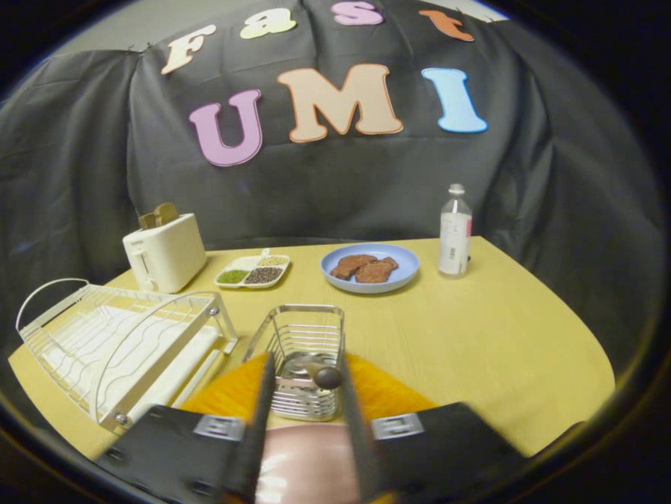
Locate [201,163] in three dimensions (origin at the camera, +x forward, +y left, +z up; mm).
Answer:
(723, 463, 367)

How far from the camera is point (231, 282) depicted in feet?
1.628

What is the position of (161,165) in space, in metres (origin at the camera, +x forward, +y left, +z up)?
(0.727, 0.666, 0.401)

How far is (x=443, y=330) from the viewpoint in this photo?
32.1 cm

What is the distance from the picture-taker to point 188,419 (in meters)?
0.054

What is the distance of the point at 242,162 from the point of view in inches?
28.20

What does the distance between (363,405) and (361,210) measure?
71.0 centimetres

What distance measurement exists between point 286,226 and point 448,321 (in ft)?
2.014

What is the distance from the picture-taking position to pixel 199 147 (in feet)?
2.292

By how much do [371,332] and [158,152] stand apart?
1014 mm

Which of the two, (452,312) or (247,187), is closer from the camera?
(452,312)

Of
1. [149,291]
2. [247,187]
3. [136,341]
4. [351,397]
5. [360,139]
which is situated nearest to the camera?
[351,397]

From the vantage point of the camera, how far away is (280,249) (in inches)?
26.56

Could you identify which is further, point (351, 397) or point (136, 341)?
point (136, 341)

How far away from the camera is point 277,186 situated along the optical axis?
2.443 ft

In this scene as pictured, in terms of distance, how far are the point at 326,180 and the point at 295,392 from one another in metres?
0.668

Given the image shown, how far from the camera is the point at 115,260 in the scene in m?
0.708

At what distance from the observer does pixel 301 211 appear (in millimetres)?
774

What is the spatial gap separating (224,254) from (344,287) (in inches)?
17.09

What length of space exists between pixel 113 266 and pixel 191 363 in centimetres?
86.2

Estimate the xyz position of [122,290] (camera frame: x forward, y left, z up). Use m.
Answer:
(0.320, 0.391, -0.079)

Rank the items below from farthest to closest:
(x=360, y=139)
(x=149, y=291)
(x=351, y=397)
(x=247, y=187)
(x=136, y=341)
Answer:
(x=247, y=187) → (x=360, y=139) → (x=149, y=291) → (x=136, y=341) → (x=351, y=397)

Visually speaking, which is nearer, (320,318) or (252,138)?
(320,318)
